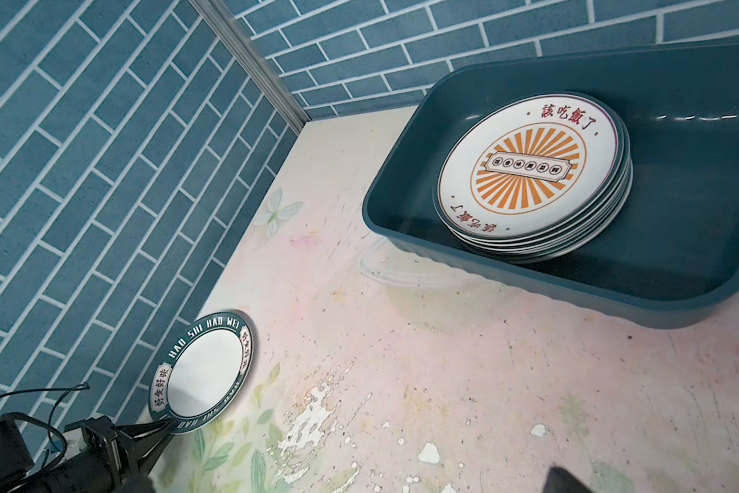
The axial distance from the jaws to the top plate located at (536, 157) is 35 cm.
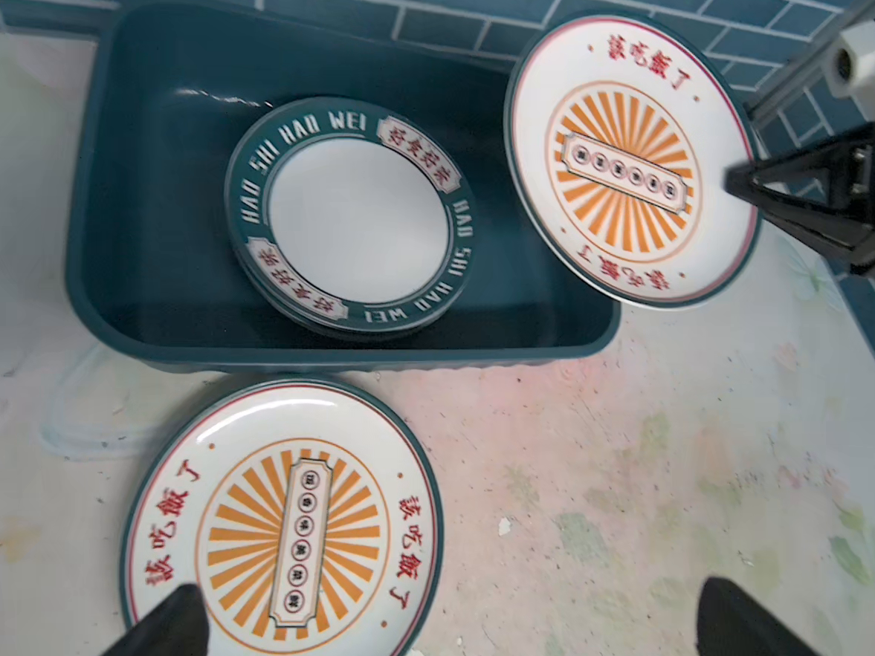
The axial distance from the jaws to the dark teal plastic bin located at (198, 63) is 34 cm.
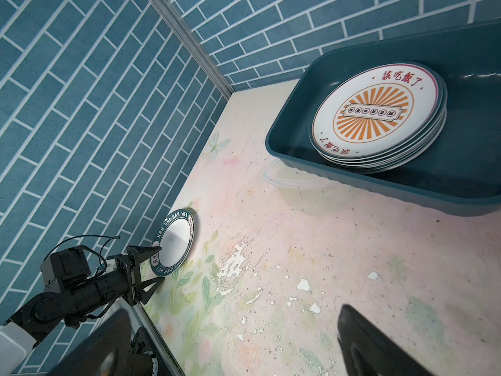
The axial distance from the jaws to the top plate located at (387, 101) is 30 cm.
